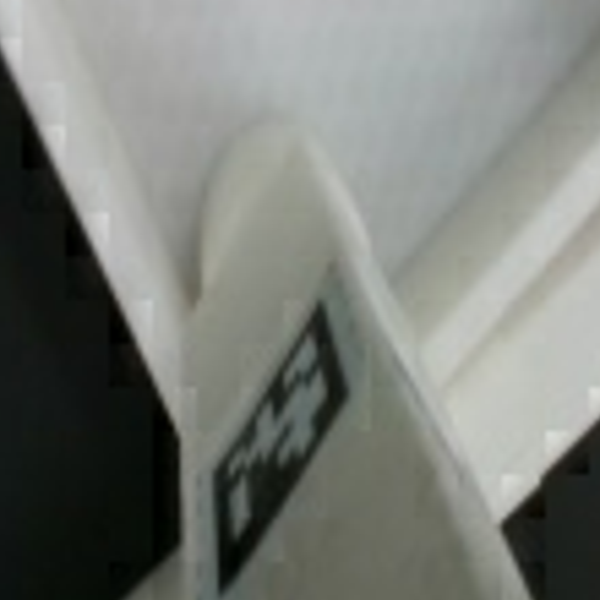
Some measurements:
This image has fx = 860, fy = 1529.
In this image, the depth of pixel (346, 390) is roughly 100 millimetres.
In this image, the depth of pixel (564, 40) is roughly 191 millimetres.
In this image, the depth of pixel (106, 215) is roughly 160 millimetres.
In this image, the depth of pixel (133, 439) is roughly 196 millimetres.
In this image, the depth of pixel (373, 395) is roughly 94 millimetres.
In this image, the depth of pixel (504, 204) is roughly 183 millimetres.
